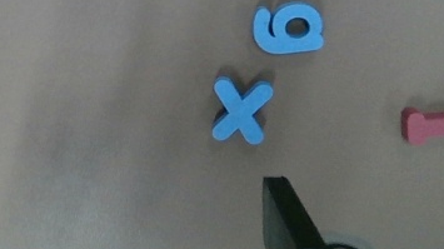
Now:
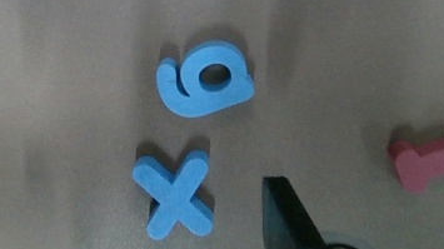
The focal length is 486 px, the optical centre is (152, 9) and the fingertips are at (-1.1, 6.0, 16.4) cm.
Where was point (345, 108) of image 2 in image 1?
[381, 72]
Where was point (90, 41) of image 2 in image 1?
out of view
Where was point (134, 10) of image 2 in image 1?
out of view
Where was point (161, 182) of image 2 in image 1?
[234, 96]
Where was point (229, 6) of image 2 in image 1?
out of view
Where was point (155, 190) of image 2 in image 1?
[228, 102]
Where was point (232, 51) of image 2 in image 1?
[315, 11]
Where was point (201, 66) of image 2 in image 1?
[290, 17]
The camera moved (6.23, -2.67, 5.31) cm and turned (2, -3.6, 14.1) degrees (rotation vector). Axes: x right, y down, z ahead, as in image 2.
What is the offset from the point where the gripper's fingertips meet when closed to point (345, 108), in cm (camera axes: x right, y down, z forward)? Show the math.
Match in image 1: (381, 72)
Lens distortion: small
Corrected for the turn = (381, 72) rotated by (-2, 3.6, -14.1) degrees = (431, 28)
Disparity in x = 431 - 345 = 86 px
Pixels from centre = 431 - 152 = 279 px
Depth = (focal length * move right - pixels from centre * move ahead) / disparity = (486 * 6.23 - 279 * 5.31) / 86 = (3027.78 - 1481.49) / 86 = 1546.29 / 86 = 18.0 cm
Right of the camera = (x - centre x) * depth / focal length = (345 - 152) * 18.0 / 486 = 7.1 cm
Down from the camera = (y - centre y) * depth / focal length = (108 - 9) * 18.0 / 486 = 3.7 cm
Offset = (right, down, depth) - fingertips = (7.1, 3.7, 18.0) - (-1.1, 6.0, 16.4) = (8.2, -2.3, 1.6) cm
Would closing now pinch that exact spot? no
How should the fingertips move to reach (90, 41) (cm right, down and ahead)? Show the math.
Match in image 1: out of view, so can't triangulate
Estimated depth: about 18.2 cm
Right of the camera = (x - centre x) * depth / focal length = (90 - 152) * 18.2 / 486 = -2.3 cm
Down from the camera = (y - centre y) * depth / focal length = (41 - 9) * 18.2 / 486 = 1.2 cm
Offset = (right, down, depth) - fingertips = (-2.3, 1.2, 18.2) - (-1.1, 6.0, 16.4) = (-1.2, -4.8, 1.8) cm
Would closing now pinch that exact spot? no
